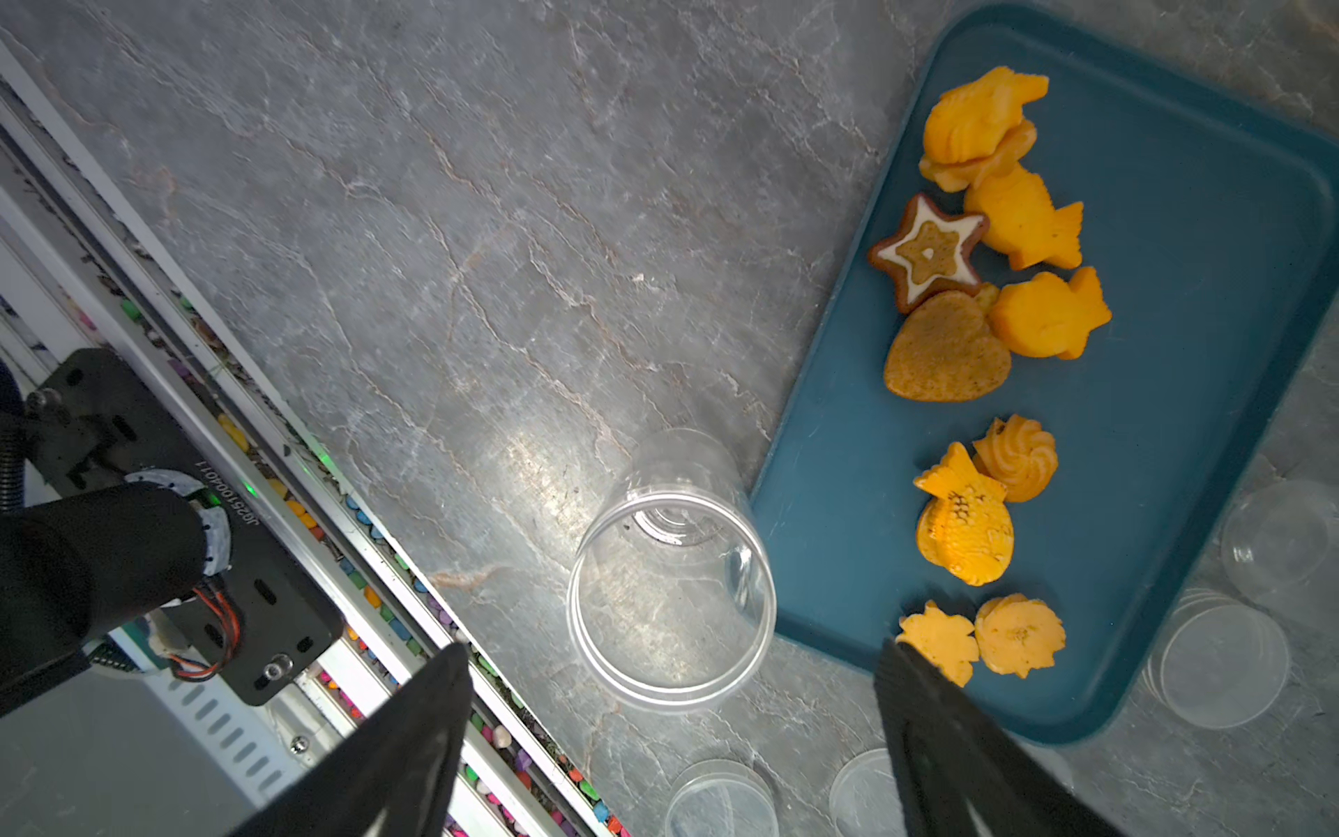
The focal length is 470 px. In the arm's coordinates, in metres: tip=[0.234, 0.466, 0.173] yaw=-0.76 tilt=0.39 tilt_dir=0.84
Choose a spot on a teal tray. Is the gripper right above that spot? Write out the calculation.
Teal tray: at (1201, 181)
Where the gripper would land: (679, 485)
Offset right in the image ~ 0.255 m
Offset up in the image ~ 0.144 m
Image right, in the arm's axes = (cos(yaw), sin(yaw)) = (cos(-0.76), sin(-0.76)) = (0.725, -0.689)
Image up, in the arm's axes = (-sin(yaw), cos(yaw)) = (0.689, 0.725)
Move = offset right * image right + offset up * image up = 0.255 * (0.725, -0.689) + 0.144 * (0.689, 0.725) = (0.284, -0.071) m
Goal = tip + move = (0.234, 0.466) + (0.284, -0.071) = (0.518, 0.395) m
Length of the move = sqrt(0.284**2 + (-0.071)**2) = 0.293 m
Lined up (within 0.02 m)? 0.293 >= 0.02, so no
